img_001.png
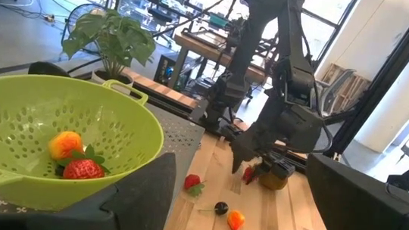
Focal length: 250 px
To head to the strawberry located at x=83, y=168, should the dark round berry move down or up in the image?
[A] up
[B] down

A

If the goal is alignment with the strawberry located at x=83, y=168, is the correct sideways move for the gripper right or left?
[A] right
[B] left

B

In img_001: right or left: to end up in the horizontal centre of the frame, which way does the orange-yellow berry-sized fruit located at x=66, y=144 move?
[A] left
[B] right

B

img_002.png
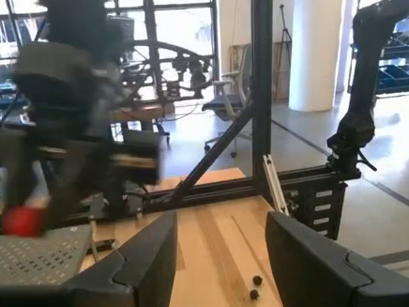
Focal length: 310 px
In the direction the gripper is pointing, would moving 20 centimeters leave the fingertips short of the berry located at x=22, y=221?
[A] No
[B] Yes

A

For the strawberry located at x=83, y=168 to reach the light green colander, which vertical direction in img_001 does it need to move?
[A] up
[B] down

A

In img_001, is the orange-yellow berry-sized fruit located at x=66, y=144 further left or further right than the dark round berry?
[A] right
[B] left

B

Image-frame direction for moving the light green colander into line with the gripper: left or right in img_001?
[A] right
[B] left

A

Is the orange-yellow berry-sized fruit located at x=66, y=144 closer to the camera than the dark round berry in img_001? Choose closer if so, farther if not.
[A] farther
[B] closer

B

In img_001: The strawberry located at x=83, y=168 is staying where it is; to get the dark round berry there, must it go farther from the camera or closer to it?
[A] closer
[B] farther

A

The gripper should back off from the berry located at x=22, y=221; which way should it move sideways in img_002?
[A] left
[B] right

B

